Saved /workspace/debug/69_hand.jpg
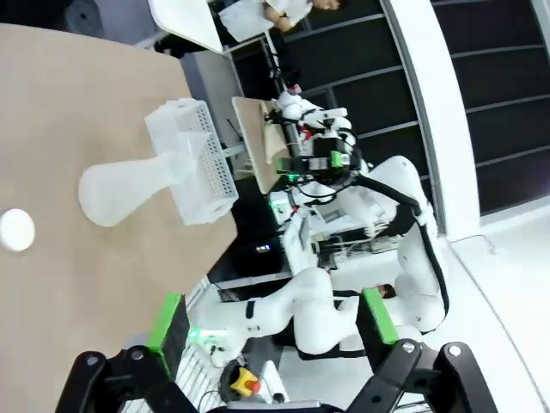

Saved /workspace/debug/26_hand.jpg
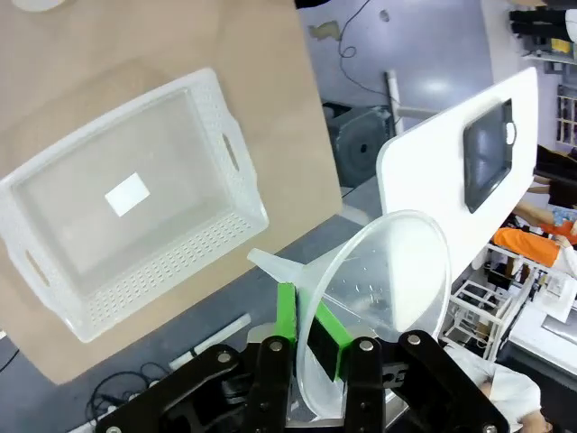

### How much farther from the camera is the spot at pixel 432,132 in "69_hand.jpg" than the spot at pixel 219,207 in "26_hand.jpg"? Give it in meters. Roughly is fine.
3.6

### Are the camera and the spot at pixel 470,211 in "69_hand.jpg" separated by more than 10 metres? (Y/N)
N.

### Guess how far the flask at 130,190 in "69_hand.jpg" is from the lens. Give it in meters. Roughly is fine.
0.4

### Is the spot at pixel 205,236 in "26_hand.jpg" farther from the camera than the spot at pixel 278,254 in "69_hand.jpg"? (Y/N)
N.

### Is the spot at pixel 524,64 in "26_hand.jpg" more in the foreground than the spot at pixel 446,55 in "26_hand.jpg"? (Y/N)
N.

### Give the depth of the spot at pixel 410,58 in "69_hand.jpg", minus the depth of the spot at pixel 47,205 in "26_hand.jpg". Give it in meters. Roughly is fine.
3.5

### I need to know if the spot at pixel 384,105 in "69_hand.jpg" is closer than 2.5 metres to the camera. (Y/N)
N.

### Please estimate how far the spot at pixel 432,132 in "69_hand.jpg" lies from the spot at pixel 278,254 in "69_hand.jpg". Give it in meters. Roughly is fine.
3.0

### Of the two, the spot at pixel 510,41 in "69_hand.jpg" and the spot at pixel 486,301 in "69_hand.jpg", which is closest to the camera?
spot at pixel 486,301 in "69_hand.jpg"

